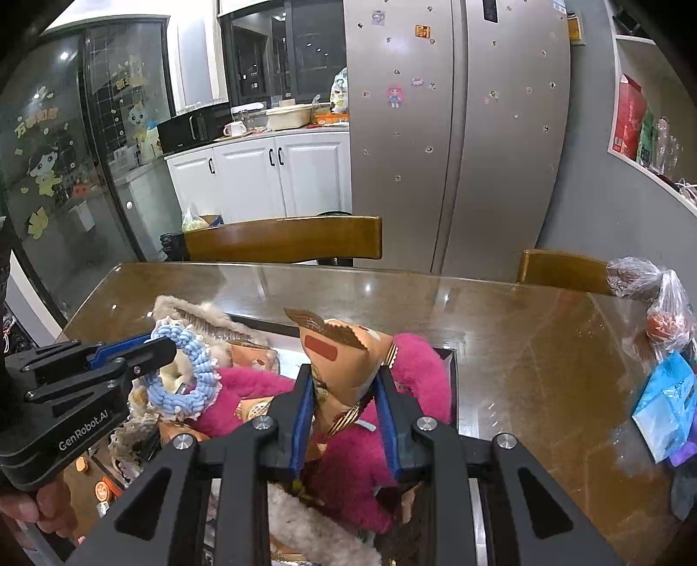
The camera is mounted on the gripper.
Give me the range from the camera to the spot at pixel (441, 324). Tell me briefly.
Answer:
The spot at pixel (441, 324) appears at a camera distance of 29.5 centimeters.
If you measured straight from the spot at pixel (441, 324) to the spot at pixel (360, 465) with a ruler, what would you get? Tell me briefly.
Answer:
The distance from the spot at pixel (441, 324) to the spot at pixel (360, 465) is 20.3 centimeters.
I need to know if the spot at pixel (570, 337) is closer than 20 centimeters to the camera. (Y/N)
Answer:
N
